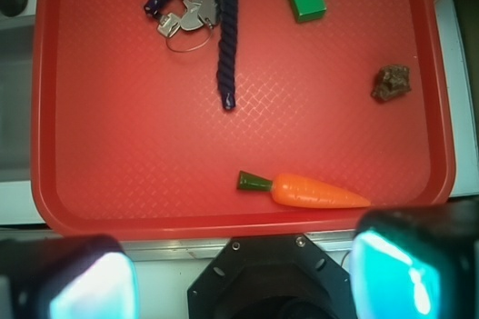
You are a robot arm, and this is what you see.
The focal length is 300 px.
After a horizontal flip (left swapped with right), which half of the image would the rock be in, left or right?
left
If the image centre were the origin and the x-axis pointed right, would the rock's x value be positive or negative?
positive
